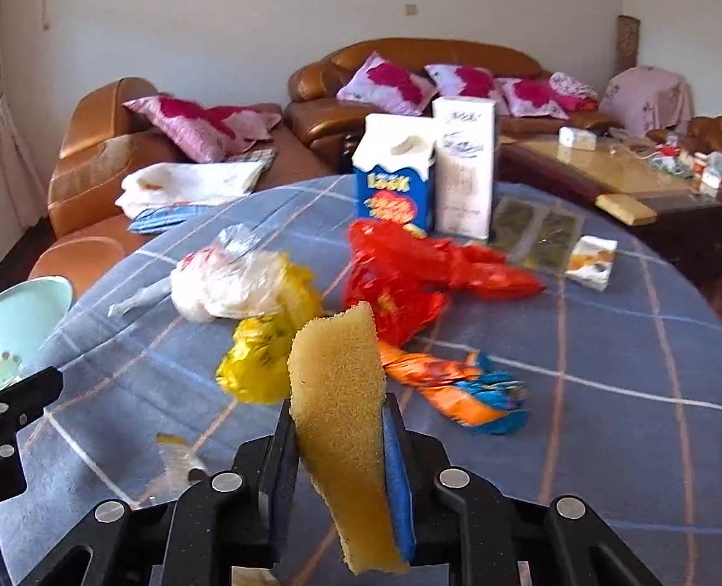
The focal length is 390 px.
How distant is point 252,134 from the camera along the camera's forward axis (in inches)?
66.74

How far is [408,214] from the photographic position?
0.36 metres

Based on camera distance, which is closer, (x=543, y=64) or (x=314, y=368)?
(x=314, y=368)

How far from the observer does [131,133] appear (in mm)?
1213

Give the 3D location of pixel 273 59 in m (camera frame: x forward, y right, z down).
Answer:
(2.225, -0.556, -1.570)

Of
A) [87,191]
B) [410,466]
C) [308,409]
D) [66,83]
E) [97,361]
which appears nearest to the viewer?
[410,466]

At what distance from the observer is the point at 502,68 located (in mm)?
2337

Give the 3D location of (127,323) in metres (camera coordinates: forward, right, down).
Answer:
(0.269, -0.184, 0.023)

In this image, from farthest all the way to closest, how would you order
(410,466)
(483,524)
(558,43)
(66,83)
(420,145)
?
(558,43) > (66,83) > (420,145) > (410,466) > (483,524)

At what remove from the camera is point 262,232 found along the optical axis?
14.94 inches

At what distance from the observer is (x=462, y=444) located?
0.610 feet

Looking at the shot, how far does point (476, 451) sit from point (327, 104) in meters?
2.10

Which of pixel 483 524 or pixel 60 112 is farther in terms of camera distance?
pixel 60 112

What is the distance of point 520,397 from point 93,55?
2.87m

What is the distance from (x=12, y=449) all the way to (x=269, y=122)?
215.6cm

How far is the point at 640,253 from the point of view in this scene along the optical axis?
0.32 m

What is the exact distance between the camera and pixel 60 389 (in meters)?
0.14

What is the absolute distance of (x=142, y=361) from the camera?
0.24 meters

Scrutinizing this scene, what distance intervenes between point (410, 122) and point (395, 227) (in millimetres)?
119

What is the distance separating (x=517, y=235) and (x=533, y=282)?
4.09 inches

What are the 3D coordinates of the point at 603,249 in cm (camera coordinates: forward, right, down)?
(30.4, 22.1, -4.1)

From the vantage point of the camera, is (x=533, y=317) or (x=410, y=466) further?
(x=533, y=317)

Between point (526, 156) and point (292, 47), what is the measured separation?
1843mm
